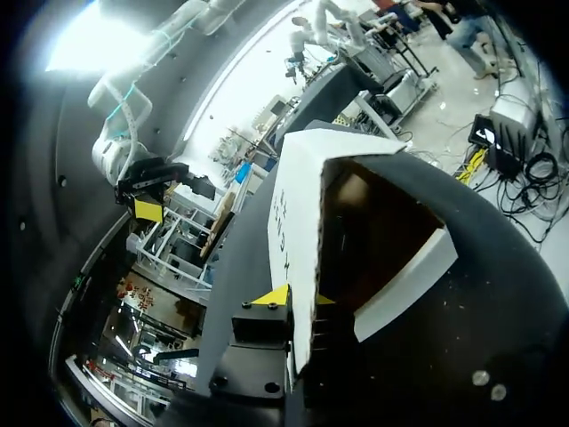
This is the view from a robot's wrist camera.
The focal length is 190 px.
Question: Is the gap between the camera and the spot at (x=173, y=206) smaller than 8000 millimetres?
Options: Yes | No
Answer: Yes

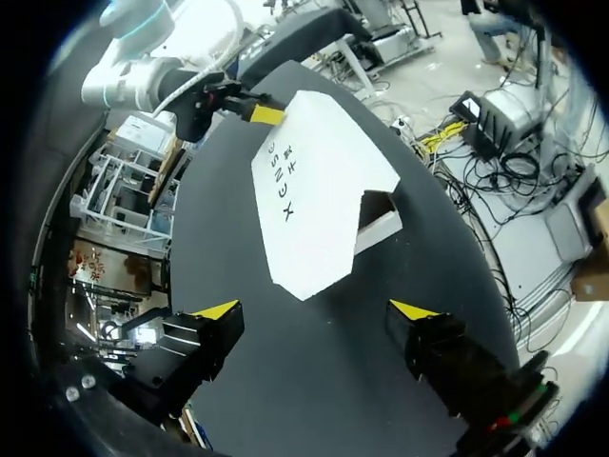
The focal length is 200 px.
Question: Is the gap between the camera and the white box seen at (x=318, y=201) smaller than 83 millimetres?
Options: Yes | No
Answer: No

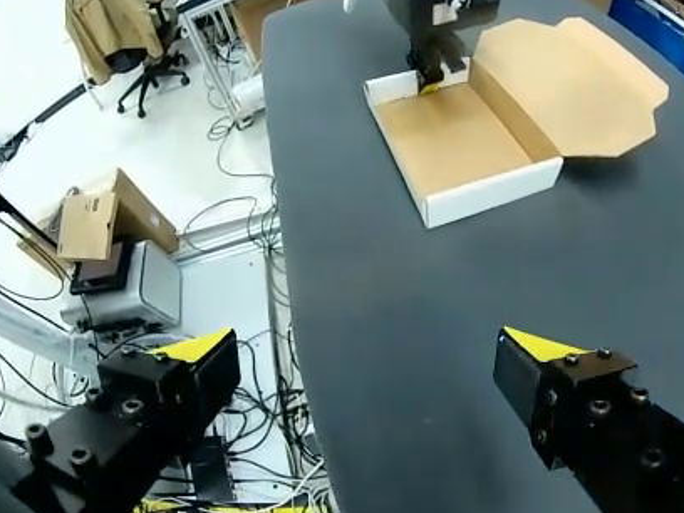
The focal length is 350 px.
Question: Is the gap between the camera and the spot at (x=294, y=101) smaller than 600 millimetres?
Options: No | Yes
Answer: Yes

